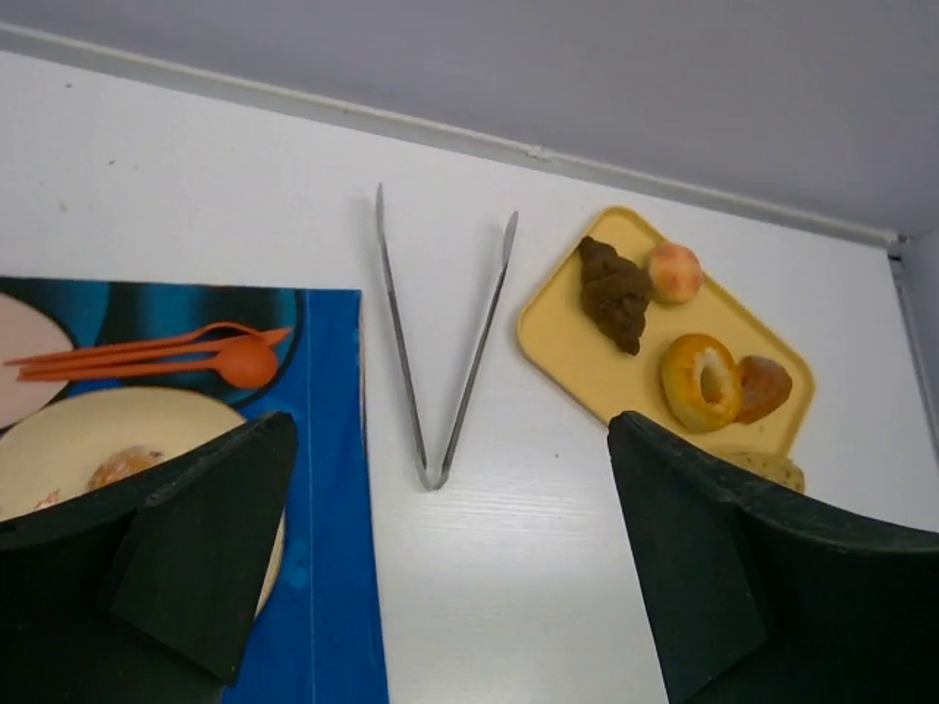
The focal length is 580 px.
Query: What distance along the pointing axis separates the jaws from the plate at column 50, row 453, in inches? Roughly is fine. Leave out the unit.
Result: 5
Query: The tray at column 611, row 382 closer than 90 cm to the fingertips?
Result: Yes
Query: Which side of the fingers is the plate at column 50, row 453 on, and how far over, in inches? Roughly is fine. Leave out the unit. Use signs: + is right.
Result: -11
